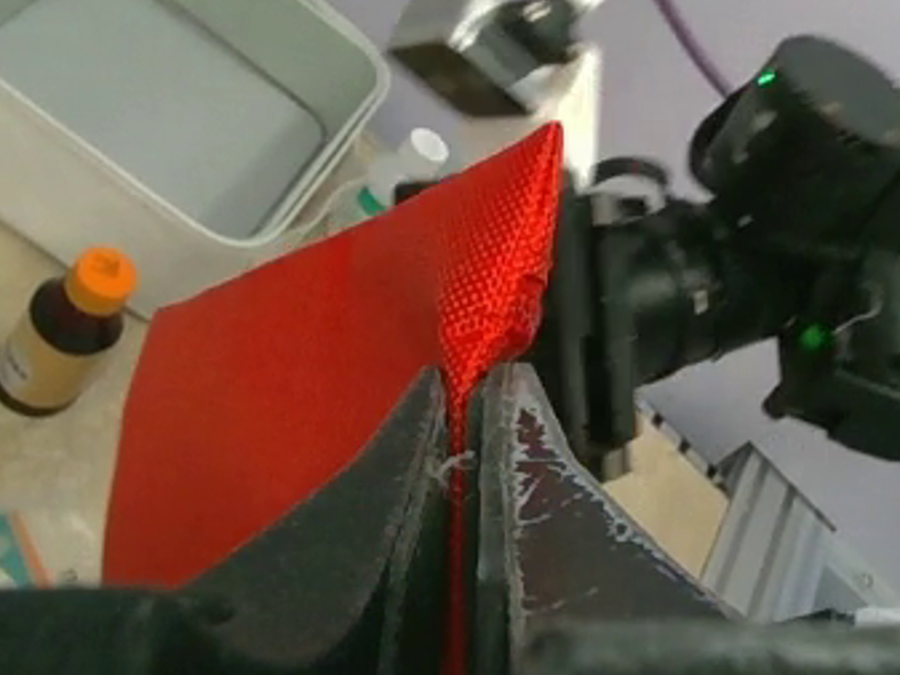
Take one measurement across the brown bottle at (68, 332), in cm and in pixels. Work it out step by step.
Actual size: about 4.1 cm
Endpoints: (29, 304), (102, 357)
Apparent size = sqrt((102 - 29)^2 + (357 - 304)^2) = 90 px
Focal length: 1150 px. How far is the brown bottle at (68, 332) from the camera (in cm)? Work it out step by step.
Depth = focal length * actual size / apparent size = 1150 * 4.1 / 90 = 52.4 cm
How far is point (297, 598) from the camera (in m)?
0.077
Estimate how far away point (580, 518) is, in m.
0.094
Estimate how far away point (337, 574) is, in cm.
8.3
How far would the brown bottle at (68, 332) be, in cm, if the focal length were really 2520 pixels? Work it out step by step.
Depth = focal length * actual size / apparent size = 2520 * 4.1 / 90 = 114.8 cm
